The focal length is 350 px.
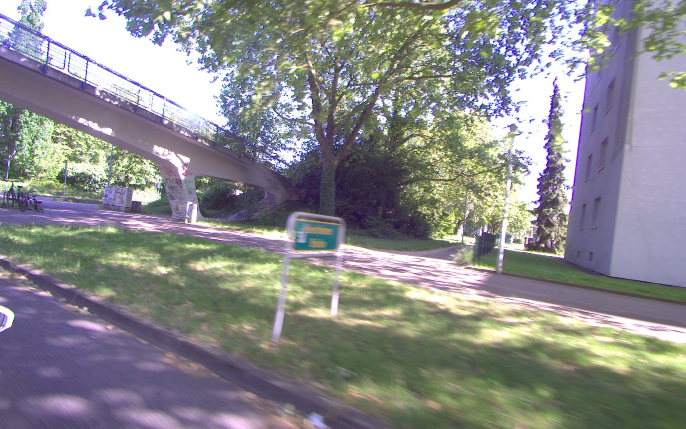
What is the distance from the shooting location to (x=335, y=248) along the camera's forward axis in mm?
4839

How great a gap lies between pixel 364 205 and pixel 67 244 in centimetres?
1832

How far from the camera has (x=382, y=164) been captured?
26.3m

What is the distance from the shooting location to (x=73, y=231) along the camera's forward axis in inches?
408

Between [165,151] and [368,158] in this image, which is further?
[368,158]

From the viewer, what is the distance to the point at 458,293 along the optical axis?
23.6ft

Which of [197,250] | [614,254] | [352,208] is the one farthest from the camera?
[352,208]

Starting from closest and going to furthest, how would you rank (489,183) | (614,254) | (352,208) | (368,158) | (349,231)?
(614,254)
(349,231)
(352,208)
(368,158)
(489,183)

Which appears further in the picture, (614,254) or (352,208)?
(352,208)

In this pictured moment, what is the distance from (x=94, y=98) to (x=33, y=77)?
1842 millimetres

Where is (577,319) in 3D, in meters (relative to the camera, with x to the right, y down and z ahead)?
(4.08, 1.60, 6.18)

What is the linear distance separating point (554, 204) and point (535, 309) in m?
26.3

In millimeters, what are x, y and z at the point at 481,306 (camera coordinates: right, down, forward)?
(2494, 1442, 6412)

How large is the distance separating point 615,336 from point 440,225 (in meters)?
29.1

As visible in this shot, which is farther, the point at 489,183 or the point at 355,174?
the point at 489,183

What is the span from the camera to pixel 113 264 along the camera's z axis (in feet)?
21.3

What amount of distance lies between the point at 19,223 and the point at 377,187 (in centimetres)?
1889

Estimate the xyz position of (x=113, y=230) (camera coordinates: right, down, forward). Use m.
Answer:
(-7.15, 0.20, 10.92)

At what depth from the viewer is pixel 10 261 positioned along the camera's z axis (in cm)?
604

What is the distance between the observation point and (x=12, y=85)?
41.1 feet

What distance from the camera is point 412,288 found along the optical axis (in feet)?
23.8

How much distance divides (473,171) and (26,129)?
46.6 metres

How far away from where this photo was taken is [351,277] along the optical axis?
7.46 metres
